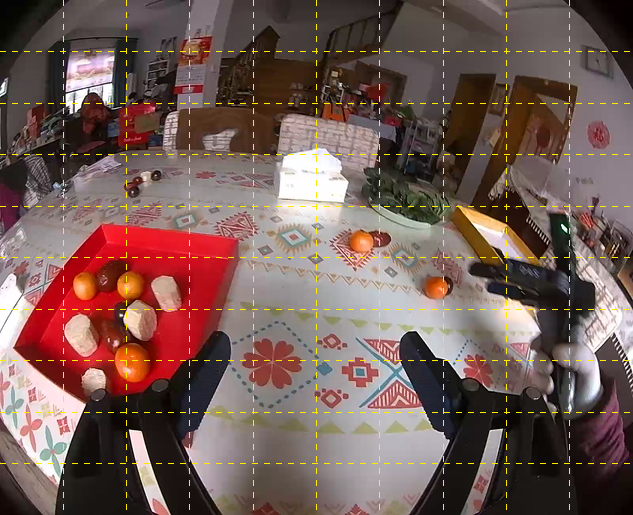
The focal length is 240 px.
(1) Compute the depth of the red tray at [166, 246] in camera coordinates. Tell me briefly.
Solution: It's roughly 28.6 centimetres from the lens.
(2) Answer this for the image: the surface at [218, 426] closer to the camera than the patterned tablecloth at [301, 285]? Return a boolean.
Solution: True
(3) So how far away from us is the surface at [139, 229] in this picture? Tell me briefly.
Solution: Close to 26.7 centimetres.
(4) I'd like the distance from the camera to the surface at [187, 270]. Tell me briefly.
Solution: Close to 27.4 centimetres.
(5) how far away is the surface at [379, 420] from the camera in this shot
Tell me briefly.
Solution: 18.3 centimetres or so.
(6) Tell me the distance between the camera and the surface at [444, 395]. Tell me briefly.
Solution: Maybe 6.5 centimetres.
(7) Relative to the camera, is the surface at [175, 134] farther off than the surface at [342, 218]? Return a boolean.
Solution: True
